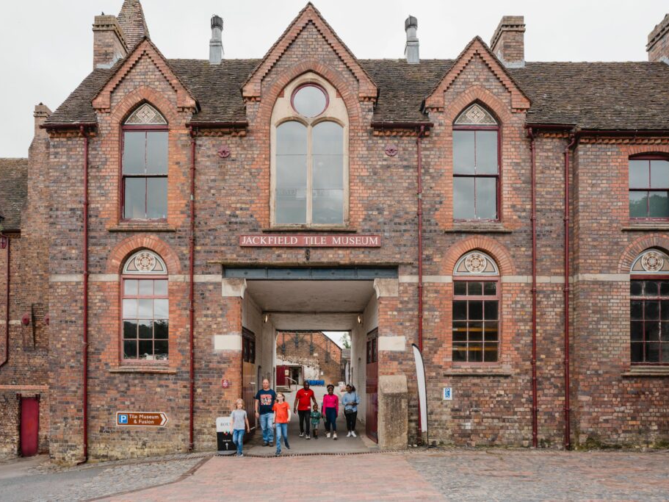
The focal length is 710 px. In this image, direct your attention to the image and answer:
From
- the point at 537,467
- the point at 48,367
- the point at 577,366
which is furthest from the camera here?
the point at 48,367

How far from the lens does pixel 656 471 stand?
13932 millimetres

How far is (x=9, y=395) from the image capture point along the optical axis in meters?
24.7

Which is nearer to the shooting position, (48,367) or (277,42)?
(277,42)

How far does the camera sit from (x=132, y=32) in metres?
24.2

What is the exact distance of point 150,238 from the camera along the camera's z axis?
17.6 m

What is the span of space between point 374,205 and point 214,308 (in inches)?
183

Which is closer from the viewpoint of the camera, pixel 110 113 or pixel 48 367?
pixel 110 113

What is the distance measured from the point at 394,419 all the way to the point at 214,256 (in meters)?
5.83

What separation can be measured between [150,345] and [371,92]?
8.33 m

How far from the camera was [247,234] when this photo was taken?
17.4 meters

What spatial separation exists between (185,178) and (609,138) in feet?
34.3

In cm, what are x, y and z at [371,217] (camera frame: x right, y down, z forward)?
(92, -83, 1755)

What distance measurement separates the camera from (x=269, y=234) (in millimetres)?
17498

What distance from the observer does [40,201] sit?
80.0 feet

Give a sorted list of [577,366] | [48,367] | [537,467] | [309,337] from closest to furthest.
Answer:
[537,467]
[577,366]
[48,367]
[309,337]

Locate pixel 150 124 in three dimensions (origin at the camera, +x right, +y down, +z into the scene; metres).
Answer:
(-4.64, -3.19, 18.01)

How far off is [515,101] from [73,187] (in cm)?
1123

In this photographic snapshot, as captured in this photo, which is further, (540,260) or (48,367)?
(48,367)

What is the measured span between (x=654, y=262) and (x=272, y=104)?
33.5 feet

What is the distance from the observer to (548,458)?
15664 millimetres

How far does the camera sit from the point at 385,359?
1722cm

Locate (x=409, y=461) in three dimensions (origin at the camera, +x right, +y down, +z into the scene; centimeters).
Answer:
(158, 443, 1506)
